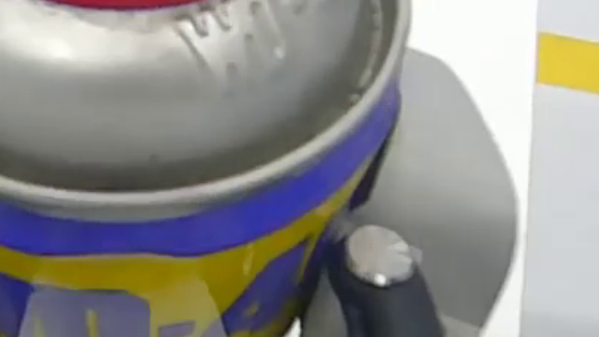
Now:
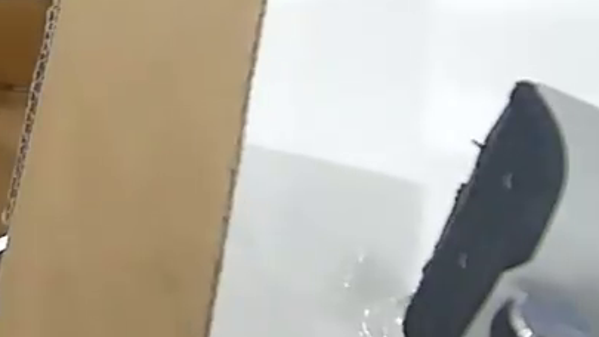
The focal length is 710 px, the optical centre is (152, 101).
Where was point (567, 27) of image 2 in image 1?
out of view
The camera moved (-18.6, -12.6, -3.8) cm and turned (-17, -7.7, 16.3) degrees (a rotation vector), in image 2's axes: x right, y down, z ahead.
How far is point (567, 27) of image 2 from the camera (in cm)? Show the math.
Same point in image 1: out of view, so can't triangulate
Depth ≈ 33.6 cm
